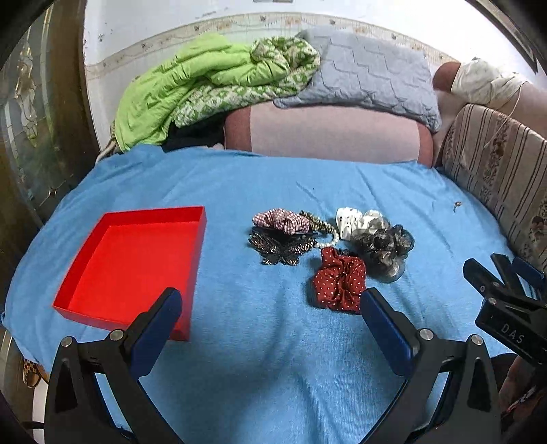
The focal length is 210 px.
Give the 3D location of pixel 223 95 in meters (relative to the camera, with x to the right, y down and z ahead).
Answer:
(-0.164, -0.444, 0.589)

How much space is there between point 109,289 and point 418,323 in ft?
1.510

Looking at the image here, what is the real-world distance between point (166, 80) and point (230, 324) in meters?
0.788

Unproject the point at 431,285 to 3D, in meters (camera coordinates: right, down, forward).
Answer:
(0.263, 0.093, 0.264)

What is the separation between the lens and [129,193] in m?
0.460

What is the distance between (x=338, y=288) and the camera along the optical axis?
250 mm

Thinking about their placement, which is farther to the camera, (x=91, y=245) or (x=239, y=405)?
(x=91, y=245)

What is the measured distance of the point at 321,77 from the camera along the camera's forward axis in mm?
540

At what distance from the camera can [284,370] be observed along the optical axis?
0.619 ft

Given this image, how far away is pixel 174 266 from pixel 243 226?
0.144m

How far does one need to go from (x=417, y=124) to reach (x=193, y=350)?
0.942 meters

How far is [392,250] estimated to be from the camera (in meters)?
0.272

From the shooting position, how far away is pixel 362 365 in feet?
0.609

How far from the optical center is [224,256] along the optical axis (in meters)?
0.324

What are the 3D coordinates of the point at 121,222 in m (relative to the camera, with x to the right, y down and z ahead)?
(-0.313, -0.013, 0.357)

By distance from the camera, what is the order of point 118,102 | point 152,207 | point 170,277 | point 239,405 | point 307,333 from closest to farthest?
point 239,405
point 307,333
point 170,277
point 152,207
point 118,102

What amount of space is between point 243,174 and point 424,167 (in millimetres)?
670

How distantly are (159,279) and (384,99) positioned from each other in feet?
2.697

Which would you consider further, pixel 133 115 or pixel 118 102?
pixel 118 102

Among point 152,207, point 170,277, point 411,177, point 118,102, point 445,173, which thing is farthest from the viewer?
point 118,102

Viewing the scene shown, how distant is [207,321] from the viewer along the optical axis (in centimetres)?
23.5

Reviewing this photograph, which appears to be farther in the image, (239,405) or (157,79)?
(157,79)

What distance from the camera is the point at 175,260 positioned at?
0.305m
